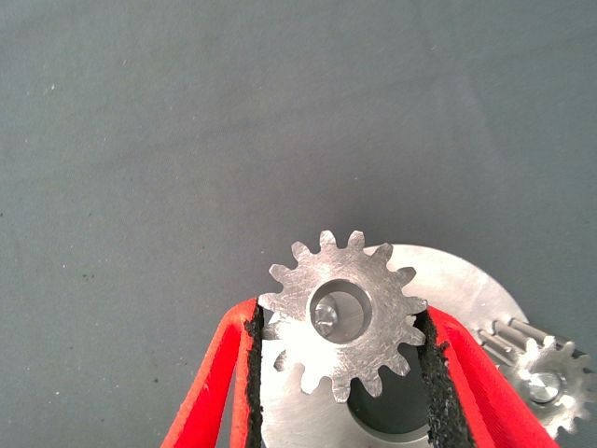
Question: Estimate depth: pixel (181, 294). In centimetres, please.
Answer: 17.7 cm

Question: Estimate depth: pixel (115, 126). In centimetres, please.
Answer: 17.9 cm

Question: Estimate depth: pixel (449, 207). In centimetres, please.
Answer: 17.7 cm

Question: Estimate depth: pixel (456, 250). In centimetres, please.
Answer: 17.6 cm

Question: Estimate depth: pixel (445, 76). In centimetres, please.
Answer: 17.7 cm

